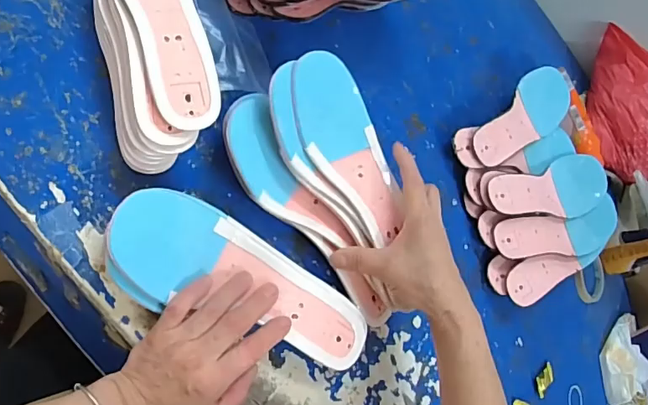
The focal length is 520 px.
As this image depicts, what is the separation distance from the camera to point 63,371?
80.8 centimetres

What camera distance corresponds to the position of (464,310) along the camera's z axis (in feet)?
1.320

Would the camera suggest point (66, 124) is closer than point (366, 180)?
Yes

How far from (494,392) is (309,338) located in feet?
0.529

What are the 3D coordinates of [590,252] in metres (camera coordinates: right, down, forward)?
(0.386, 0.054, 0.657)

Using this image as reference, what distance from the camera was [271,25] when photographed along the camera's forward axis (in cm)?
54.0

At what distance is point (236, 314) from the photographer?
37.3 cm

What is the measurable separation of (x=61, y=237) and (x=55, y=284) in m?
0.078

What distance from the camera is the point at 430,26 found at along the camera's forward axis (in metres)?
0.685

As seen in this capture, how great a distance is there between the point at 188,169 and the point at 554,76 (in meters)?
0.566

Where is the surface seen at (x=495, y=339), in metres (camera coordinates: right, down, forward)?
(0.222, 0.155, 0.598)

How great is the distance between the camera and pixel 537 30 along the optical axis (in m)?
0.869

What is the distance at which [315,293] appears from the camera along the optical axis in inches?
16.75

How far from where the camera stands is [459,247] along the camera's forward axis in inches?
23.62

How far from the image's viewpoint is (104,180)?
398 mm

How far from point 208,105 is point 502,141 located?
40.5 centimetres

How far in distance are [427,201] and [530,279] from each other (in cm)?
23.8

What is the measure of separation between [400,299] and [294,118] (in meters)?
0.173

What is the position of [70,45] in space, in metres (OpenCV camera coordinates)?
(-0.221, -0.151, 0.415)
